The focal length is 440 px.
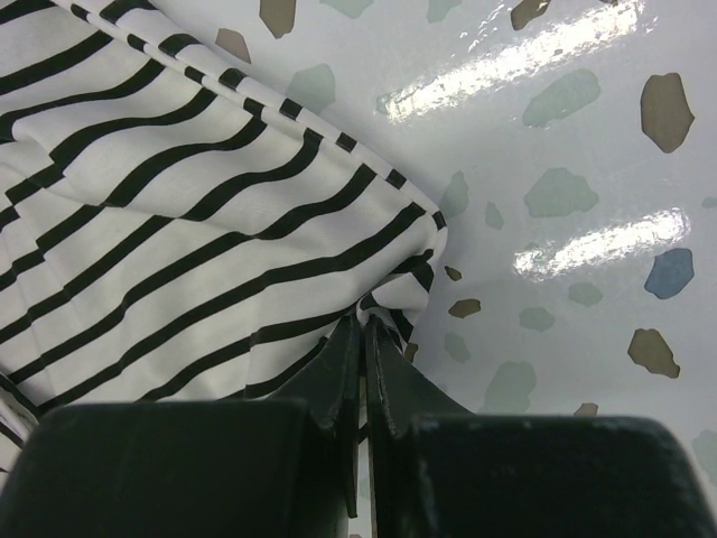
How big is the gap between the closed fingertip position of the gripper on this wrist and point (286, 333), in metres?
0.028

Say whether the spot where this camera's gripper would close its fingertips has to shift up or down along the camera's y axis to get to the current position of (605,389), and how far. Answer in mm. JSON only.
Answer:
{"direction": "down", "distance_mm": 19}

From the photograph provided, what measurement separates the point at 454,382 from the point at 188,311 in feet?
0.331

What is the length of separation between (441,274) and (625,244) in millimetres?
54

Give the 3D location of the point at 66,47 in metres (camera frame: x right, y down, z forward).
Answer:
(-0.099, -0.075, 0.143)

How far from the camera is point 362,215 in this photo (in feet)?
0.461

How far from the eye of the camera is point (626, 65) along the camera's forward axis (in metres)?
0.116

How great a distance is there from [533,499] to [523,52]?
12.3cm

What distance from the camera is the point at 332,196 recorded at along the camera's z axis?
14.0cm

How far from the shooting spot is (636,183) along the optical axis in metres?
0.123

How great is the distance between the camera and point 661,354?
0.440 feet

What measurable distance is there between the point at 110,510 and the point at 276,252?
0.125 metres

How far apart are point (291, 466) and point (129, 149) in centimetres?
13.9

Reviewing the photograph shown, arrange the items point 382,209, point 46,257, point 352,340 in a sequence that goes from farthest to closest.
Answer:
point 46,257 → point 382,209 → point 352,340

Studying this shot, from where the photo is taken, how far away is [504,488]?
0.030 meters

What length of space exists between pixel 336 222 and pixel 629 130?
0.288ft

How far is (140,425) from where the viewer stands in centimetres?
3.3

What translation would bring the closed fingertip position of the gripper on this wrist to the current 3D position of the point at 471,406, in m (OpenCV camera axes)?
(0.037, 0.027, 0.004)

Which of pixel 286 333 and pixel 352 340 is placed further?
pixel 286 333

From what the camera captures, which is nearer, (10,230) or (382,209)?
(382,209)

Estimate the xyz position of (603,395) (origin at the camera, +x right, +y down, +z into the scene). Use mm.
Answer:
(76, 39, 142)

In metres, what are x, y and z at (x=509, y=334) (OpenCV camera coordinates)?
(0.046, 0.019, 0.143)

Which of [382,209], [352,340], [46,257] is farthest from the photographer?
[46,257]

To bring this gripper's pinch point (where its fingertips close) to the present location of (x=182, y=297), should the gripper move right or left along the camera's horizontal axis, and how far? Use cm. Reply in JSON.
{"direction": "left", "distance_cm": 6.8}

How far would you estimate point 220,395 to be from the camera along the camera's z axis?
172 mm

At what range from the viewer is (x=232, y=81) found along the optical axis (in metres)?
0.133
